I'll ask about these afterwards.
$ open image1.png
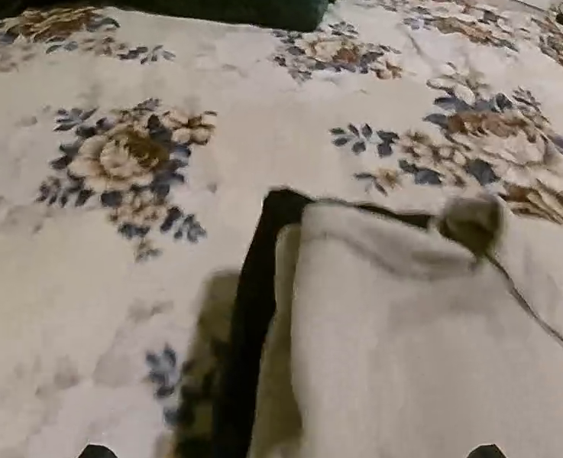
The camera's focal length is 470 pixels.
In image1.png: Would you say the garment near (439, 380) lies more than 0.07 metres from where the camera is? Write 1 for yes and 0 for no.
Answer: 1
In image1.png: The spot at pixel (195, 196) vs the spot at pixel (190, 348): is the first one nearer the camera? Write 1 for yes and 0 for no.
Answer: 0
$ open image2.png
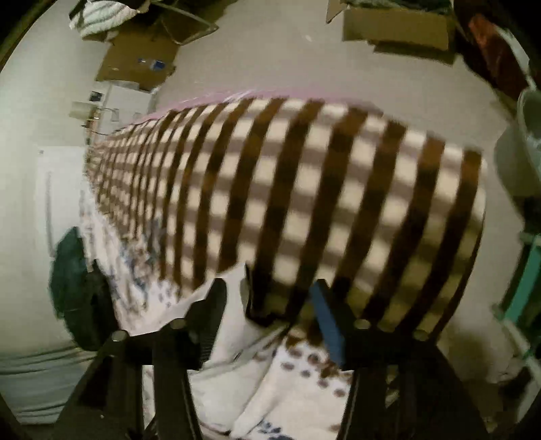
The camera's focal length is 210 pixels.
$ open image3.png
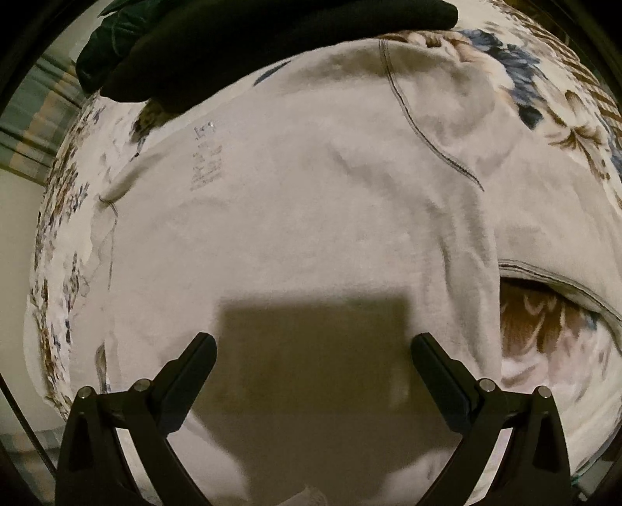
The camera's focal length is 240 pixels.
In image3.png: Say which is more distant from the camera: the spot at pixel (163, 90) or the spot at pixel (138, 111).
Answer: spot at pixel (138, 111)
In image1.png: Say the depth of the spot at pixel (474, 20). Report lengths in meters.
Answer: 0.901
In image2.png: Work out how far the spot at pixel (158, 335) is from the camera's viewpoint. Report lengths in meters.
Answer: 0.065
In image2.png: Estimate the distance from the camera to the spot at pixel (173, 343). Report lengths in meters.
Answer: 0.062
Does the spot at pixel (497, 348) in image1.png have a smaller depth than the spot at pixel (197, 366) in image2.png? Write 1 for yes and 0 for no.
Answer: 0
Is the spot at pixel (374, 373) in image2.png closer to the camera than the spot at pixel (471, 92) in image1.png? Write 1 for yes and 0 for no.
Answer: 1
